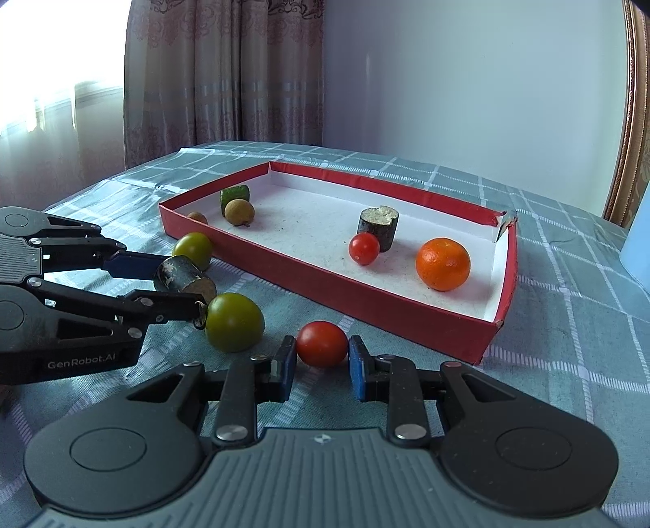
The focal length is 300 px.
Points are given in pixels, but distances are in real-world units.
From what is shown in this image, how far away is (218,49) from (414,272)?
3.207 feet

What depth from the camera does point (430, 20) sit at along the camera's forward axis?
0.783m

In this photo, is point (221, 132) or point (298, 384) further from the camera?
point (221, 132)

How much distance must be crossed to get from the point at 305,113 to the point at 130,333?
1.361 metres

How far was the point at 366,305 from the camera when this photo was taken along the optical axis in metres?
0.186

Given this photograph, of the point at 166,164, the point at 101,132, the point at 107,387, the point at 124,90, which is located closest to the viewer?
the point at 107,387

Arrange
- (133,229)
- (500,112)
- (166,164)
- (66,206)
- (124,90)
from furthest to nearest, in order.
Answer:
(500,112) > (124,90) > (166,164) > (66,206) > (133,229)

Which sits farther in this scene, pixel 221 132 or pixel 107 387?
pixel 221 132

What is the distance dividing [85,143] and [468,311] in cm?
110.2

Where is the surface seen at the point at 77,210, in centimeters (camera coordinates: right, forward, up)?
(-39.7, 37.0, 10.0)

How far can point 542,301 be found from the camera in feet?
0.701

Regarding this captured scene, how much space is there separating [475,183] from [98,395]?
0.597m

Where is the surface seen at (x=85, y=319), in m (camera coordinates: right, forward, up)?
(-0.101, 0.101, -0.021)

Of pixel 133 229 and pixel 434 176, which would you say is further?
pixel 434 176

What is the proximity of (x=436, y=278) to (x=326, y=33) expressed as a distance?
53.40 inches

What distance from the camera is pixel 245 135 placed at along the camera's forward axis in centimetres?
104.7

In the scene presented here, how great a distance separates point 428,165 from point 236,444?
0.625 meters

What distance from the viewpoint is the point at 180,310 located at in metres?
0.162

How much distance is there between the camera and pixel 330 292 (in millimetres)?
198

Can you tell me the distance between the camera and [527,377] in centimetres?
15.3

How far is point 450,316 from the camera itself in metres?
0.158

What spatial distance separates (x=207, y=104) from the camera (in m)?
0.841

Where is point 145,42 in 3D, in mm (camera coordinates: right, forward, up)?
(-541, 614, 705)
